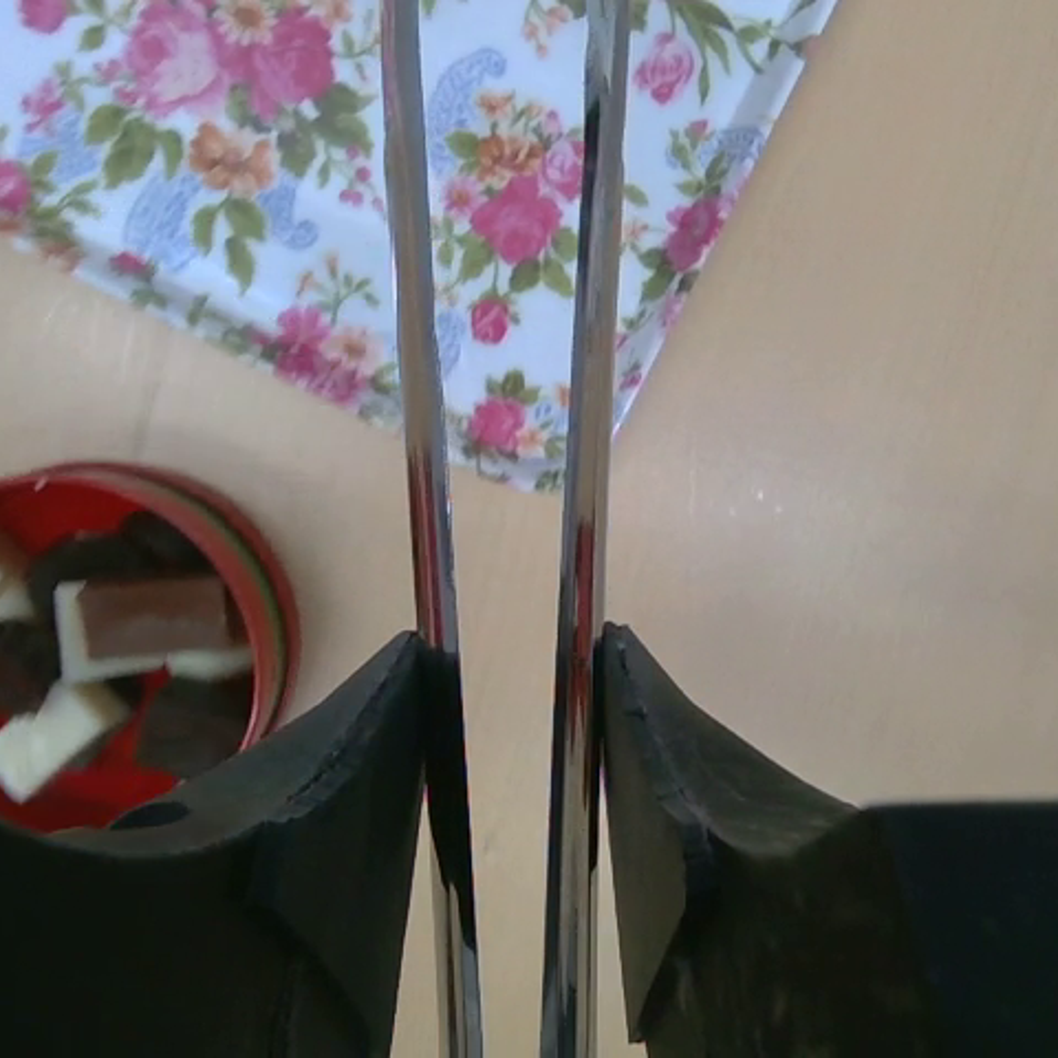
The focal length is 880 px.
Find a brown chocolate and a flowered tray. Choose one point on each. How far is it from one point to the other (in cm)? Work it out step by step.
Brown chocolate: pixel (133, 618), depth ≈ 22.9 cm
Flowered tray: pixel (181, 153), depth ≈ 25.1 cm
Offset across the image ≈ 13.3 cm
Depth offset = 25.1 - 22.9 = 2.2 cm
Straight-line distance = √(offset across the image² + depth offset²) = √(13.3² + 2.2²) = 13.5 cm
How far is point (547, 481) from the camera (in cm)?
25.7
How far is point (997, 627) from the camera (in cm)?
28.0
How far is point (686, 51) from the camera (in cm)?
25.5
